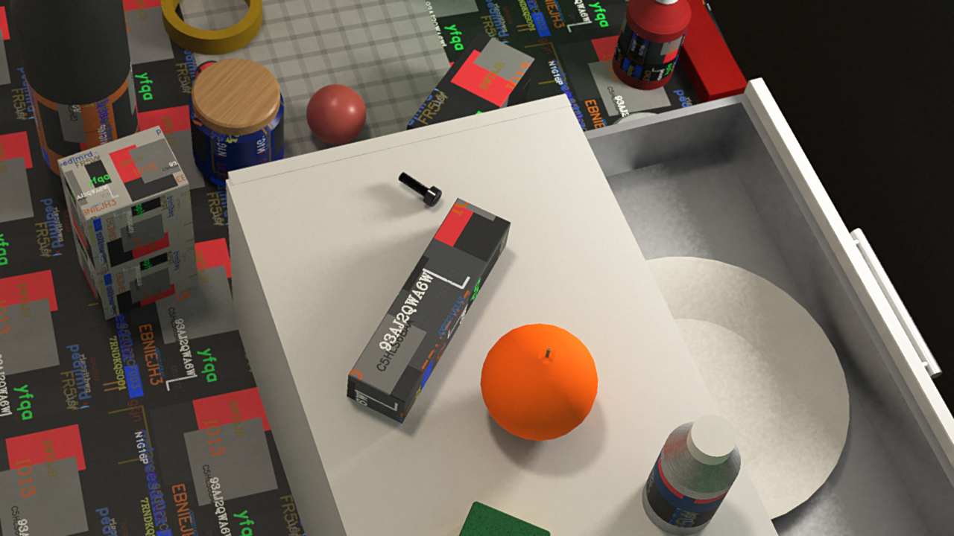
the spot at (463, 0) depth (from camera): 1.60 meters
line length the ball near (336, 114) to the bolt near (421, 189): 0.27 meters
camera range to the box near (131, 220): 1.25 meters
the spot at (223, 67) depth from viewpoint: 1.39 meters
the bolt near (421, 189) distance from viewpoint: 1.20 meters
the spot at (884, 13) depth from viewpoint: 1.55 meters
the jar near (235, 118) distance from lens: 1.37 meters
